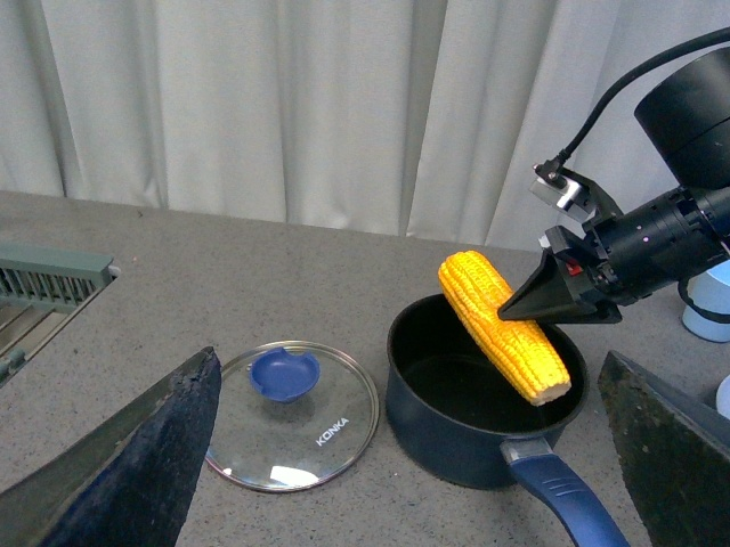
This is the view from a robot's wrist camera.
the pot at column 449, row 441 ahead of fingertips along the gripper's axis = 16 centimetres
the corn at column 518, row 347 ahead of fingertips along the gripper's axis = 19 centimetres
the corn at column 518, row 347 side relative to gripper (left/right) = right
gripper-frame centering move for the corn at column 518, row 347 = right 10 centimetres / down 15 centimetres
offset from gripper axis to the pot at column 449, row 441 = right 5 centimetres / down 21 centimetres
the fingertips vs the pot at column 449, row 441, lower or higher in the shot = higher
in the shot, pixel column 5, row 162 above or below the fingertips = above
